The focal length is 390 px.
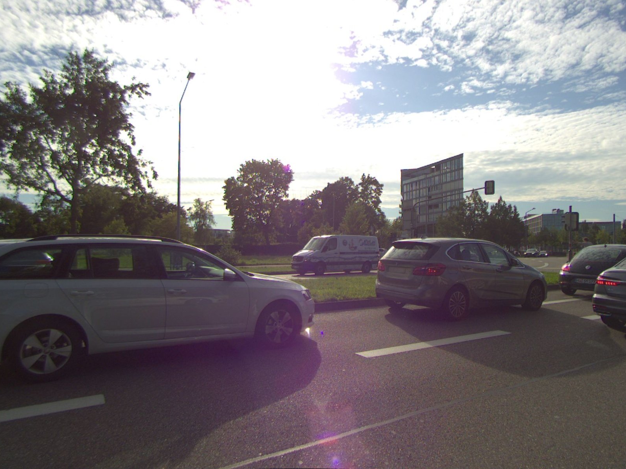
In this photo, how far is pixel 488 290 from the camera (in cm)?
784

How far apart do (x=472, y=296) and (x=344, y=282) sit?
13.8 ft

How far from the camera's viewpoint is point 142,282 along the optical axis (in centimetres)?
438

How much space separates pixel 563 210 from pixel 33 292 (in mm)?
23779

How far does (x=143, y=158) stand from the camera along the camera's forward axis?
65.2ft

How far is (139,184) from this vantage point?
65.3ft

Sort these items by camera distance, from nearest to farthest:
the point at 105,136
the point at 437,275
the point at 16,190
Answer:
the point at 437,275 < the point at 105,136 < the point at 16,190

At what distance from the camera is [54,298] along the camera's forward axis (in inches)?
154

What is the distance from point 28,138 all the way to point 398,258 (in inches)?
783

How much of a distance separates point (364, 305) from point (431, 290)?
5.98ft

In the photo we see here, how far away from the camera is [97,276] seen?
4.67 metres

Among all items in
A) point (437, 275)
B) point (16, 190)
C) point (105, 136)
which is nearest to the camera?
point (437, 275)

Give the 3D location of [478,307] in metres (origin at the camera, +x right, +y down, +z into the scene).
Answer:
(3.71, 1.57, 8.72)

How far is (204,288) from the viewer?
187 inches

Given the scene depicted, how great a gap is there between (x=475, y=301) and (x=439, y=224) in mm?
69187

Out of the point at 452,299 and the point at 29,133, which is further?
the point at 29,133

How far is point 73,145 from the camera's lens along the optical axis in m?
20.1

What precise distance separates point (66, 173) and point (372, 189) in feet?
205

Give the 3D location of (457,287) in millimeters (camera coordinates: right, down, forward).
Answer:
(2789, 988, 7497)

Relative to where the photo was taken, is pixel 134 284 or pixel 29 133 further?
pixel 29 133

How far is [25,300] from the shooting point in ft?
12.5

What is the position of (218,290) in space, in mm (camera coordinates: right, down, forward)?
(-1188, 687, 4828)

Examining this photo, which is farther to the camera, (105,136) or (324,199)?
(324,199)
